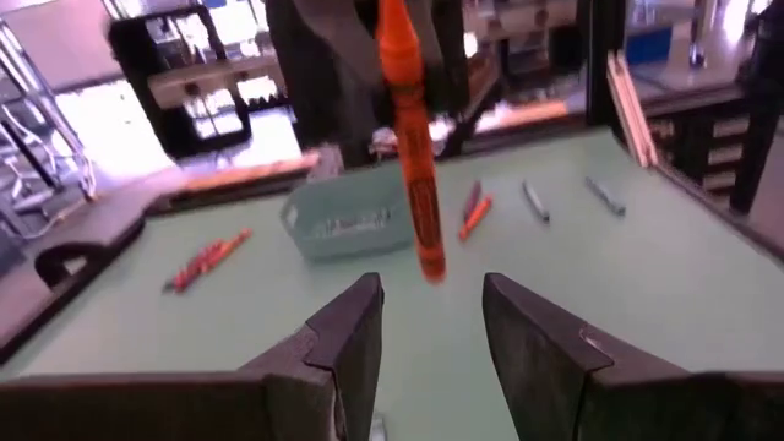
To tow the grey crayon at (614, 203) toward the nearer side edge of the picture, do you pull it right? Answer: yes
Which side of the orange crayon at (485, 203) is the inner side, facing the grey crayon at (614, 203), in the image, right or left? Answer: right
